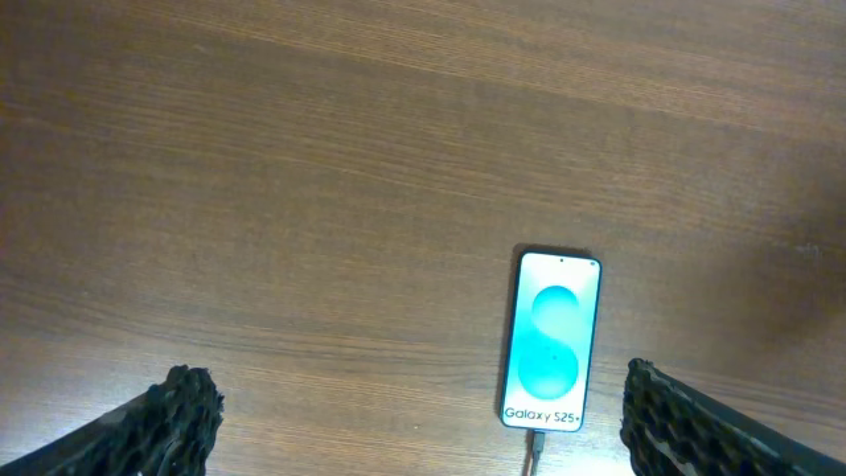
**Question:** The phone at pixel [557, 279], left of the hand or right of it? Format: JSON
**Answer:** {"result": "right"}

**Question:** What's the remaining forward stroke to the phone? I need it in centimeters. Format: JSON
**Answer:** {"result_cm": 25.6}

